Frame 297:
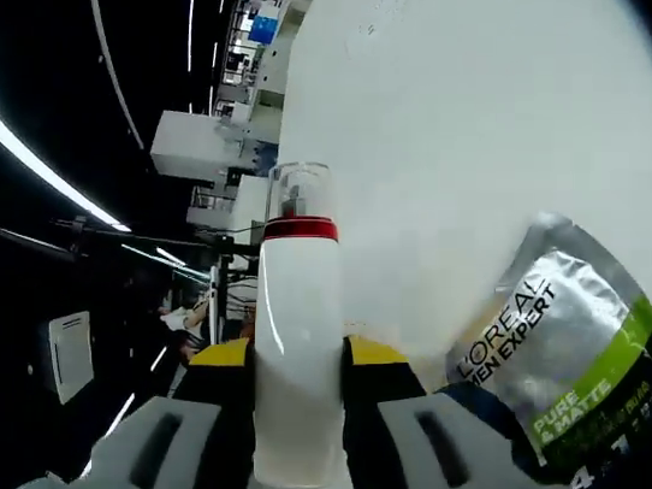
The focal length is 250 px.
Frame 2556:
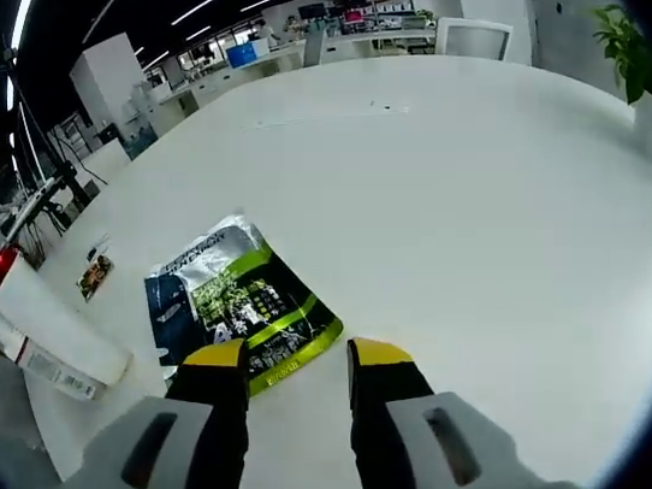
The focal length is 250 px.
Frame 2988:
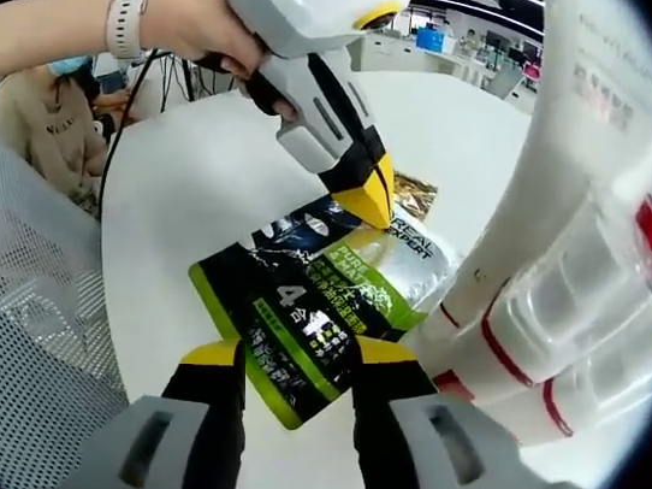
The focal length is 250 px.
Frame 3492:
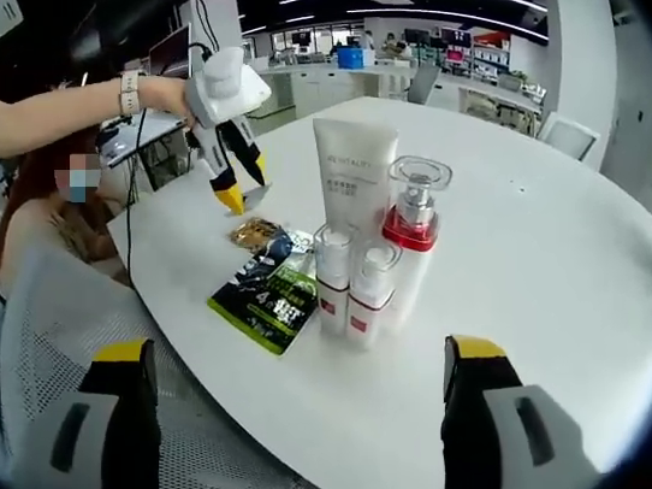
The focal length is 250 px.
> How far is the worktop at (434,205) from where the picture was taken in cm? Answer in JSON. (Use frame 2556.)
{"value_cm": 18}
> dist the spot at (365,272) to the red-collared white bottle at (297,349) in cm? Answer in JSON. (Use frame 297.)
{"value_cm": 14}
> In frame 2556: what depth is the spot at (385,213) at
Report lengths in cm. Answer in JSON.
{"value_cm": 18}
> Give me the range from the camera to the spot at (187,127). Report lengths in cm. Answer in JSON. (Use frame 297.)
{"value_cm": 370}
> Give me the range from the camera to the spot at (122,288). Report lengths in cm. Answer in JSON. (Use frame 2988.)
{"value_cm": 13}
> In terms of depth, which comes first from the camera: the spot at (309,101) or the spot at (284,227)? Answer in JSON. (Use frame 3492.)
{"value": "spot at (284,227)"}
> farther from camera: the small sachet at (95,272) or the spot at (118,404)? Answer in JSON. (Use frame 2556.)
{"value": "small sachet at (95,272)"}
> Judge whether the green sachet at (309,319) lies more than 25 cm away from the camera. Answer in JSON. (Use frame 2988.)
{"value": false}
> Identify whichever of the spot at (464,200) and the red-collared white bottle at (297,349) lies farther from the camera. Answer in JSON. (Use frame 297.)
{"value": "spot at (464,200)"}
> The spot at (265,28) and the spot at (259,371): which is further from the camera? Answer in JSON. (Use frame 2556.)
{"value": "spot at (265,28)"}
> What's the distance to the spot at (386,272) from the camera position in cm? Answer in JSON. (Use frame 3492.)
{"value_cm": 15}
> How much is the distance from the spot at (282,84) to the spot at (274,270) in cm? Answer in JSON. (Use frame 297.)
{"value_cm": 297}
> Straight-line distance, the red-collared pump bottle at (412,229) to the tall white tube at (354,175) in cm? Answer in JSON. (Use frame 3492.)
{"value_cm": 5}
